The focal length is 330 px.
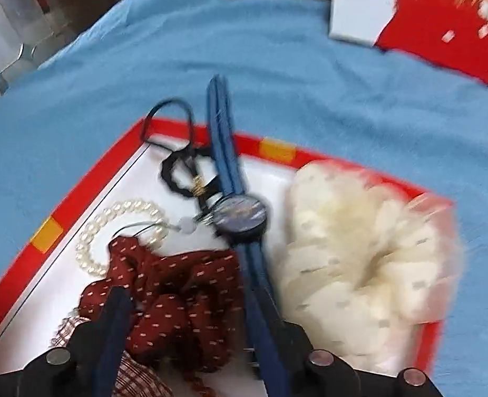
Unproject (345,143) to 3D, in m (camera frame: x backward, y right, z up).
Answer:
(-0.265, 0.087, 0.046)

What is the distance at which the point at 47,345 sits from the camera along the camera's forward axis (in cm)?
17.3

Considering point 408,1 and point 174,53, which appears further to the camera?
point 174,53

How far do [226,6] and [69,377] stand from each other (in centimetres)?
54.7

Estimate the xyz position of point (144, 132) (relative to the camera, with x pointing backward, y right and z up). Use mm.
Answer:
(-275, -88, 59)

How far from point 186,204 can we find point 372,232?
13.2cm

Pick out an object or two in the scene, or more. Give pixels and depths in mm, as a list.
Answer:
- cream scrunchie (362, 263): 169 mm
- white floor (33, 326): 183 mm
- blue watch (240, 215): 210 mm
- dark red dotted scrunchie (188, 300): 158 mm

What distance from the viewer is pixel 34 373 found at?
58 millimetres

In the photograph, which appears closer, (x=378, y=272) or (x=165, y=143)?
(x=378, y=272)

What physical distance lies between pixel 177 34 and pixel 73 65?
19.0 centimetres

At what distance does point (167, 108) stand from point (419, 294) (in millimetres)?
287

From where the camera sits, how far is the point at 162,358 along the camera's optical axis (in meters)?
0.16

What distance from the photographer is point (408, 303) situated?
0.14m

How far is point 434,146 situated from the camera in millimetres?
252

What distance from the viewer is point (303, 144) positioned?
269 millimetres

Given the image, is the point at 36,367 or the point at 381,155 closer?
the point at 36,367

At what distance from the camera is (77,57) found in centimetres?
47.6

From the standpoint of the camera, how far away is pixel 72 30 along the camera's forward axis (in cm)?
83.8
